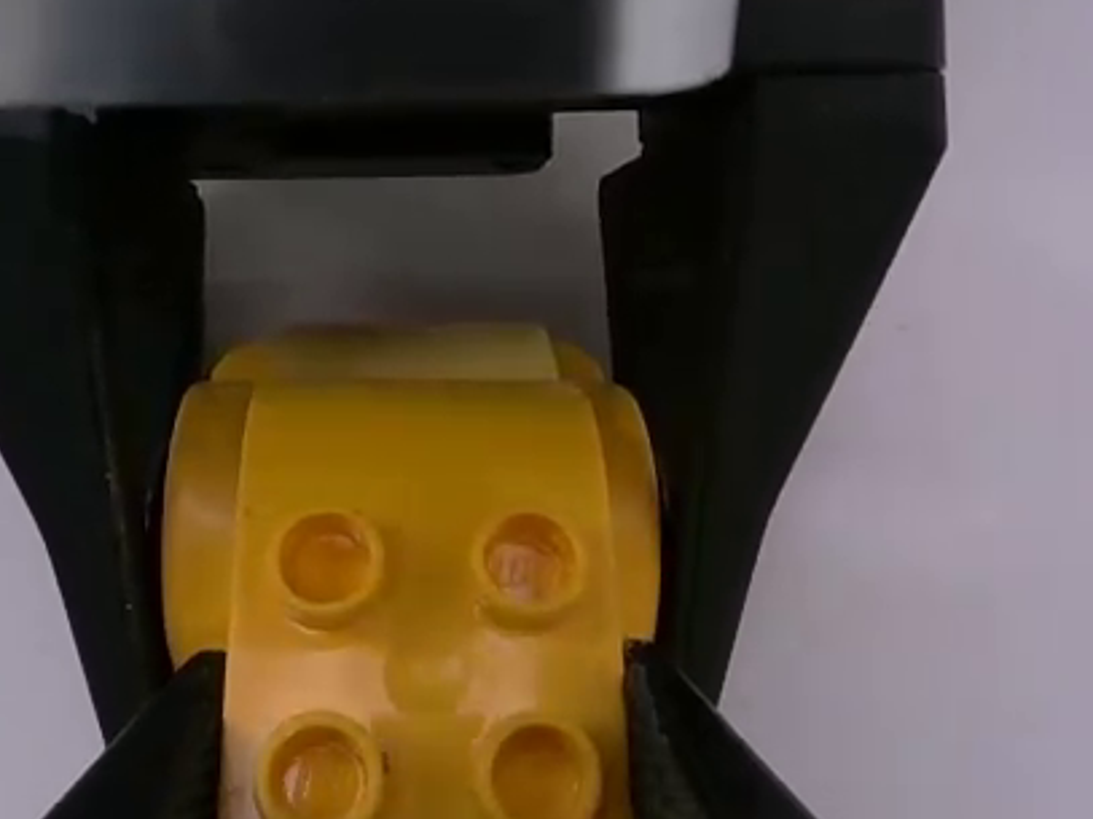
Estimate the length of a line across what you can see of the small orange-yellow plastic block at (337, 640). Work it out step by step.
Physical size ≈ 4.1 cm
Edge pixels: (170, 640), (621, 640)
Apparent size = 621 - 170 = 451 px
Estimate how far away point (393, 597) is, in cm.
8.6
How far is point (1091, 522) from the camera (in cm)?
14.7
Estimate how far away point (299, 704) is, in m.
0.082
